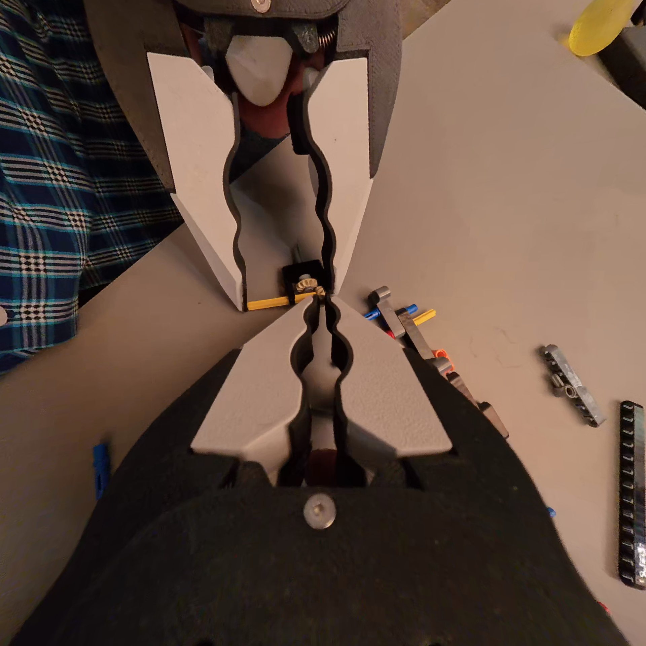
Which is closer to the camera if you compare the spot at pixel x=485, y=277 and the tan bevel gear at x=307, y=284?
A) the tan bevel gear at x=307, y=284 B) the spot at pixel x=485, y=277
Answer: A) the tan bevel gear at x=307, y=284
Using depth, how far is the spot at pixel x=589, y=552 from the tan bevel gear at x=307, y=284?
A) 0.222 metres B) 2.166 metres C) 1.013 metres D) 0.474 metres
Answer: A) 0.222 metres
Could you work out the distance between the spot at pixel x=275, y=317 and the spot at pixel x=70, y=42?
A) 0.313 metres B) 0.179 metres
Answer: B) 0.179 metres
Distance of the spot at pixel x=68, y=318 from camera < 0.06 metres?
A) Yes B) No
Answer: B) No
How much more depth does the spot at pixel x=275, y=317 have than the spot at pixel x=259, y=340?
A) 0.028 metres B) 0.059 metres C) 0.013 metres
Answer: B) 0.059 metres
What's the depth to the spot at pixel x=70, y=42?
A) 0.518 metres B) 0.219 metres C) 0.337 metres D) 0.142 metres
Answer: D) 0.142 metres
distance camera the spot at pixel x=589, y=552
A) 0.155 metres B) 0.308 metres C) 0.078 metres
Answer: A) 0.155 metres
